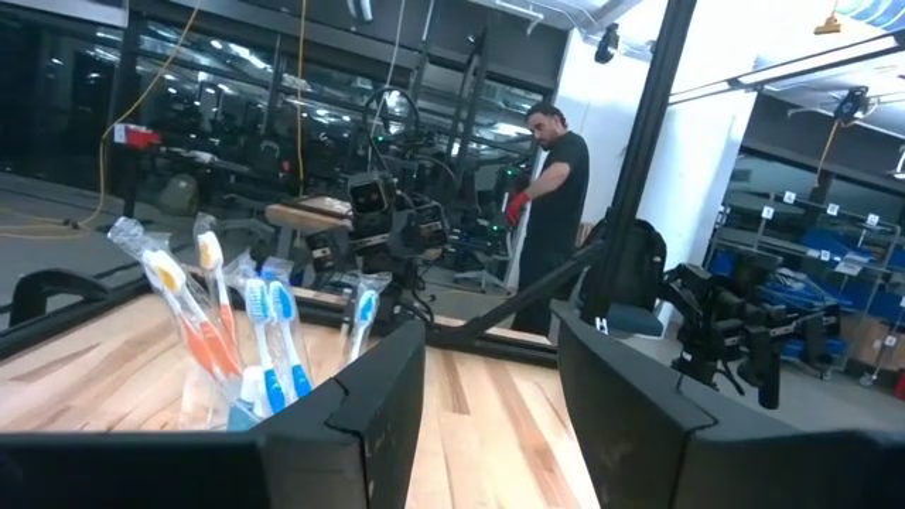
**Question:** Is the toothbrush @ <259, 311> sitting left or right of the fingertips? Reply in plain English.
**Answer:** My answer: left.

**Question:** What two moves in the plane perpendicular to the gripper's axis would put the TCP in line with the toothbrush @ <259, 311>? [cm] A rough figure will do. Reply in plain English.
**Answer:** Move the gripper 15 centimetres left and 9 centimetres down.

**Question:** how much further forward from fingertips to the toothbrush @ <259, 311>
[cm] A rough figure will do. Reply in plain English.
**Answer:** Approx. 19 centimetres.

